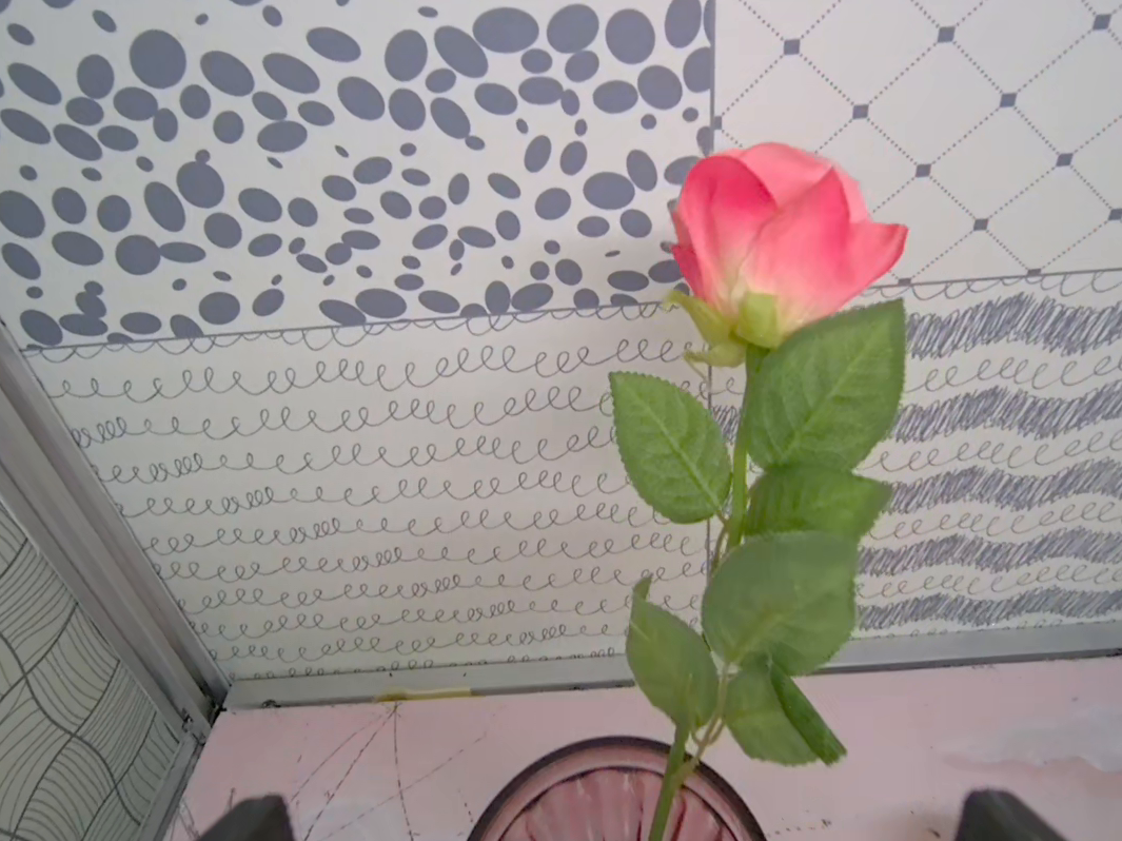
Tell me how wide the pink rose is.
About 56 mm across.

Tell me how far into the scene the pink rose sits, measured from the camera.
Roughly 201 mm.

